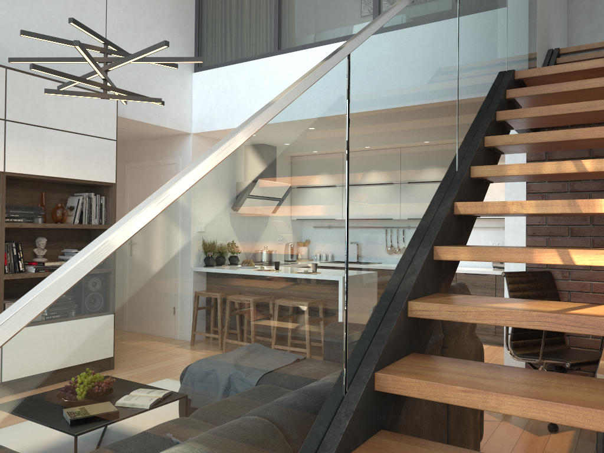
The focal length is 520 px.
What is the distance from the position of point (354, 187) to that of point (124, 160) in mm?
5803

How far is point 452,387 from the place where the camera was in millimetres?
1357

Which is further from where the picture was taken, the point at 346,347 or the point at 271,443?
the point at 346,347

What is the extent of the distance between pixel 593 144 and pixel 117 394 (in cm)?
243

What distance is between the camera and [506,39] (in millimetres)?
3223

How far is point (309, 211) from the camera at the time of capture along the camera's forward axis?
1259mm

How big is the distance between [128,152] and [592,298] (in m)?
5.37

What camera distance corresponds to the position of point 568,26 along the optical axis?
7660 mm

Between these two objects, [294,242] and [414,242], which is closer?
[294,242]

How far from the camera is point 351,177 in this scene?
1.45 m

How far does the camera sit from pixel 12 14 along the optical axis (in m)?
4.31

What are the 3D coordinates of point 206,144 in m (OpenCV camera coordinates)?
(-1.15, -0.98, 6.26)

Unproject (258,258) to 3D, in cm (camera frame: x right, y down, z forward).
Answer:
(-9, 7, 109)

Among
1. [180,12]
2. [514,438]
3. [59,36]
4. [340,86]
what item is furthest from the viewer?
[180,12]

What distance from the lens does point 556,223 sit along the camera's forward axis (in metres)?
4.00

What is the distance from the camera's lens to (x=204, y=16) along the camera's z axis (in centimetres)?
604

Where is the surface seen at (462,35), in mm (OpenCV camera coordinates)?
(727, -867, 2375)

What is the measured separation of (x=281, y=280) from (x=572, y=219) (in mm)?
3484

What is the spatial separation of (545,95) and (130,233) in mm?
2747

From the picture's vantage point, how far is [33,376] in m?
0.68

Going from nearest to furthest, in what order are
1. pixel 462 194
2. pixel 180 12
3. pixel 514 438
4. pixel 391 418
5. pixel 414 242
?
pixel 391 418 → pixel 414 242 → pixel 462 194 → pixel 514 438 → pixel 180 12

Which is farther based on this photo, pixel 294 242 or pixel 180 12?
pixel 180 12

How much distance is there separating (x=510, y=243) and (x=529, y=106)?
4.48 ft
